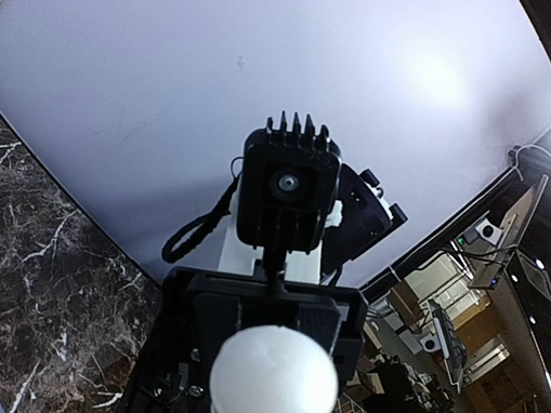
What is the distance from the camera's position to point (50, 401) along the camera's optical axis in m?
0.329

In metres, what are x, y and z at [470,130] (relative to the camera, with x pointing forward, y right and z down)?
(0.659, 0.387, -0.151)

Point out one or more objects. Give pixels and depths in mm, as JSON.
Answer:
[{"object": "glue stick", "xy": [271, 388], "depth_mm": 56}]

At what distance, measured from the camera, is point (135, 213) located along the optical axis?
0.701 meters

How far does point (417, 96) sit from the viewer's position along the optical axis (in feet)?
2.103

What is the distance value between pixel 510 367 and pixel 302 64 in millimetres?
6403

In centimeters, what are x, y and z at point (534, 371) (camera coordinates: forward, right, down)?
(468.0, 429.7, 267.1)

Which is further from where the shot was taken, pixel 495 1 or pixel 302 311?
pixel 495 1

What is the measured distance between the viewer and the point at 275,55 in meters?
0.619

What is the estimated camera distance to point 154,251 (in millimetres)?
726

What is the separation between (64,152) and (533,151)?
0.937 metres

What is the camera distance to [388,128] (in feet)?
2.162

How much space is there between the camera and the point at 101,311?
19.91 inches

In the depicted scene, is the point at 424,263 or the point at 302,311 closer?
the point at 302,311

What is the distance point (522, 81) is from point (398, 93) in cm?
29.0

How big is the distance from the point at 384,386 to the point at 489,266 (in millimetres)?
3164

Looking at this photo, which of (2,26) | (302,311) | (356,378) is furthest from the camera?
(356,378)

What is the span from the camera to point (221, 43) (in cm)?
61.1
